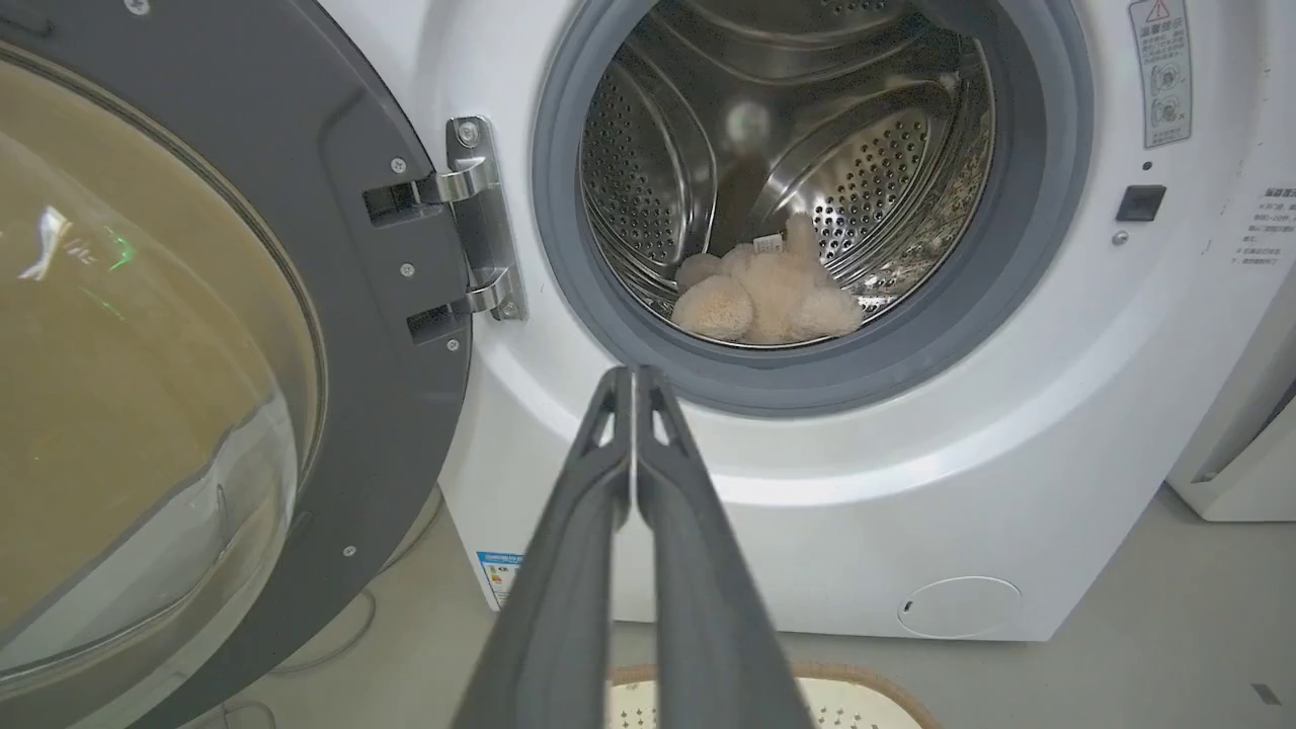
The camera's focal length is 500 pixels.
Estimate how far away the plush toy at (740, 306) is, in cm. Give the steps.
Real size ≈ 15.8 cm
Endpoints: (683, 330), (827, 271)
Apparent size = √((827 − 683)² + (330 − 271)²) = 156 px
Depth = focal length × real size / apparent size = 500 × 15.8 / 156 = 50.6 cm
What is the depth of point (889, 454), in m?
0.410
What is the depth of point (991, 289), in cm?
32.8
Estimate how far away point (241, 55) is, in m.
0.209
